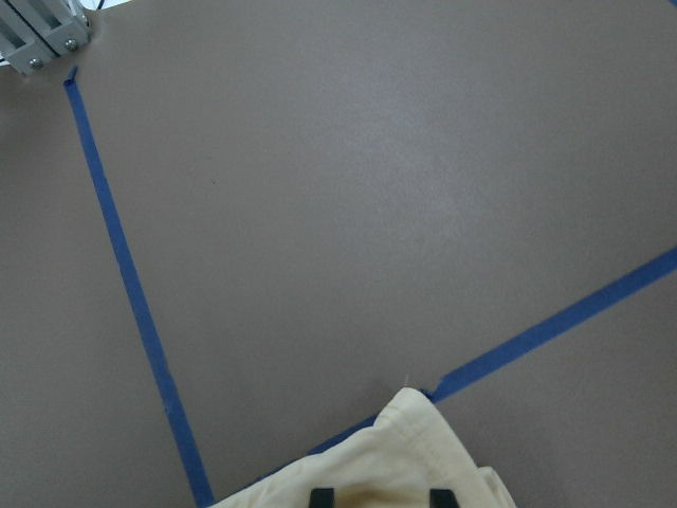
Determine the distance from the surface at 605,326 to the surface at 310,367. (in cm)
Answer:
15.5 centimetres
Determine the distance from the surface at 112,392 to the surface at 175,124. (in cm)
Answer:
19.1 centimetres
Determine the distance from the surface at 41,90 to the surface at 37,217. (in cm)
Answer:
12.3 centimetres
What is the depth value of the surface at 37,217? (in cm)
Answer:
35.1 centimetres
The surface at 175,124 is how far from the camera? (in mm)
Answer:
360 millimetres
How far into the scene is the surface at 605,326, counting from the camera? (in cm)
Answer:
24.8 centimetres
